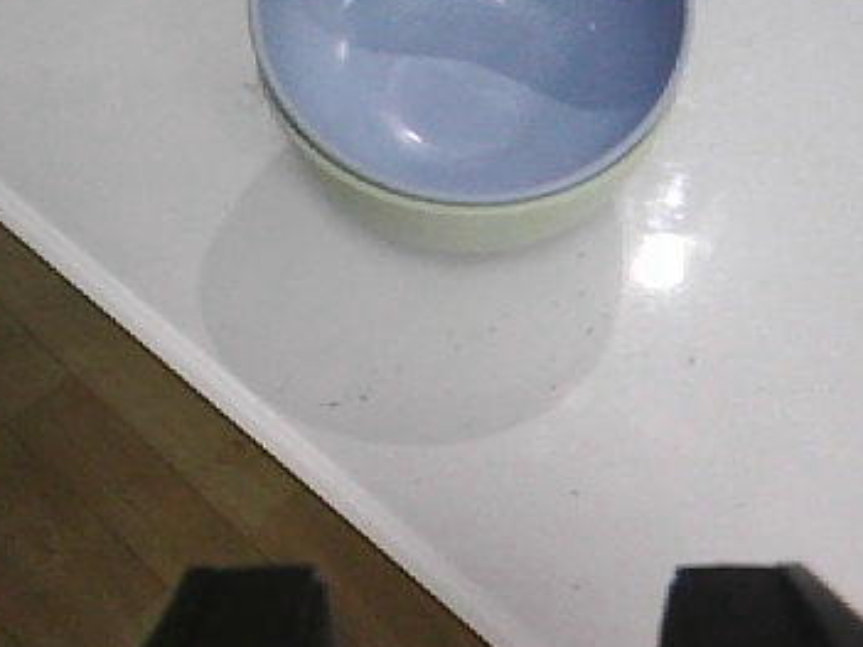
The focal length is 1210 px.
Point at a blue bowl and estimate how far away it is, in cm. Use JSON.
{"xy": [468, 15], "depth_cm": 42.8}
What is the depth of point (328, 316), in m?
0.397
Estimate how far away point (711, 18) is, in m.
0.468
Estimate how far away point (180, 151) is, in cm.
42.9
